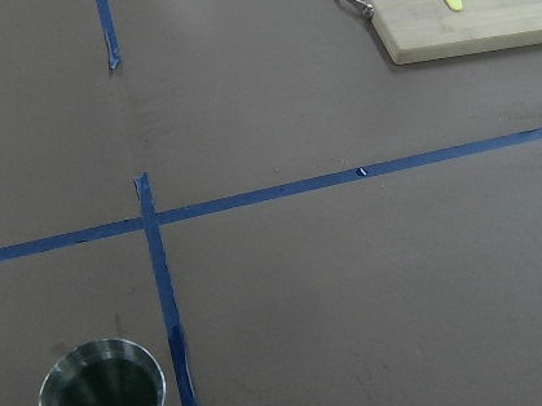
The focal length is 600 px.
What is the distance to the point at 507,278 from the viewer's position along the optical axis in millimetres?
404

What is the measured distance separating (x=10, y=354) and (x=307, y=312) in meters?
0.180

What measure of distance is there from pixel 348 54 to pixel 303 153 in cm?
11.9

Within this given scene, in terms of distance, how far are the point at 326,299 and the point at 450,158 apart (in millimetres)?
157

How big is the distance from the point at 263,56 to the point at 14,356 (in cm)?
30.2

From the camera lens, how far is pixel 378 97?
0.491 m

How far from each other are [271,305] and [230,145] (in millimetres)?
134

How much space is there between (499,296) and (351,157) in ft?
0.472

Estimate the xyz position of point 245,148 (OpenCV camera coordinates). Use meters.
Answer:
(-0.020, -0.042, 0.455)

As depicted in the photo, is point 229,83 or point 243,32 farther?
point 243,32

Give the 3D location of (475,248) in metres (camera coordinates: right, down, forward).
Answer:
(0.141, 0.032, 0.415)

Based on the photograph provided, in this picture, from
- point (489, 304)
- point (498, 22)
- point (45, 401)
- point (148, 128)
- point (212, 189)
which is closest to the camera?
point (45, 401)

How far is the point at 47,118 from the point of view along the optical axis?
461 mm

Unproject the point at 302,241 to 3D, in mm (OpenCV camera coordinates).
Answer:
(21, 26, 413)

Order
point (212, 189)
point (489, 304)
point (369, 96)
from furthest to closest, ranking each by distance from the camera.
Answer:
point (369, 96) > point (212, 189) > point (489, 304)

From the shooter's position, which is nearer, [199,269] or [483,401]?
[483,401]

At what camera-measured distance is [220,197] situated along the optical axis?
429 mm

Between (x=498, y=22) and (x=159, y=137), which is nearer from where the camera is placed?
(x=159, y=137)

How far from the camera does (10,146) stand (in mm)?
444

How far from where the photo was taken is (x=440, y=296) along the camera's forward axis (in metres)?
0.394

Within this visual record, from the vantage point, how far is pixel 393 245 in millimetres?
414

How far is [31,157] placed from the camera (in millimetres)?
440

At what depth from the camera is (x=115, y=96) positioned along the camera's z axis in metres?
0.477
